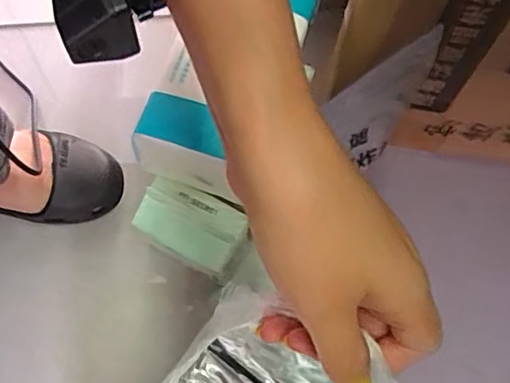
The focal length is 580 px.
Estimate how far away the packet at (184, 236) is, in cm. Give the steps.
Endpoints: (141, 200), (240, 250)
Physical span ≈ 8.8 cm
Apparent span = sqrt((240 - 141)^2 + (250 - 200)^2) = 111 px
Distance from the camera = focal length * physical span / apparent span = 580 * 8.8 / 111 = 46.0 cm
